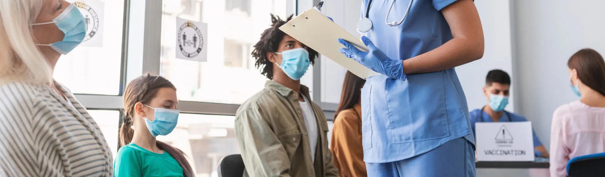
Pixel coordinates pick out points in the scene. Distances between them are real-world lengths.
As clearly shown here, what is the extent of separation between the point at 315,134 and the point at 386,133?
1065 millimetres

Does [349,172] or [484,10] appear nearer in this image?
[349,172]

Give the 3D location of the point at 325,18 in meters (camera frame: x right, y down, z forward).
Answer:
(0.06, -0.18, 1.11)

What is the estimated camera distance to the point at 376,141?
1.13 m

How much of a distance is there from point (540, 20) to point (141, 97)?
4019 millimetres

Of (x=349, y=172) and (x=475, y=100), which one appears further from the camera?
(x=475, y=100)

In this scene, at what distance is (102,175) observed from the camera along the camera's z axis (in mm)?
1040

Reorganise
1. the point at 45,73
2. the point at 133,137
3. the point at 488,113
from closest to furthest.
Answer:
the point at 45,73
the point at 133,137
the point at 488,113

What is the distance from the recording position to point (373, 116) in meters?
1.14

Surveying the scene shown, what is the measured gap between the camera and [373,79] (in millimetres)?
1206

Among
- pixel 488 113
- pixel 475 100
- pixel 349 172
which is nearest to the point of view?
pixel 349 172

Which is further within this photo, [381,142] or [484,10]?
[484,10]

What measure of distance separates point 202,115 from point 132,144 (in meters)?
0.79

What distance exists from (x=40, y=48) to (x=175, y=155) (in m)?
0.96

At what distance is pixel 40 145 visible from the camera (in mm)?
917

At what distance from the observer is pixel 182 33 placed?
237cm

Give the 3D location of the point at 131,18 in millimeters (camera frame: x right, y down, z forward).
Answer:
(-875, -361, 2197)

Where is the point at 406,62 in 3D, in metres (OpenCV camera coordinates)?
(0.26, -0.06, 1.05)

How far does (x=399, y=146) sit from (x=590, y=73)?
2137mm

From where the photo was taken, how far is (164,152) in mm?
1883

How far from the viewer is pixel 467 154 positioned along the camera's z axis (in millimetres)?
1025

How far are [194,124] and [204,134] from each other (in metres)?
0.11

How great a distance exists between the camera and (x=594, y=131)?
2408 mm
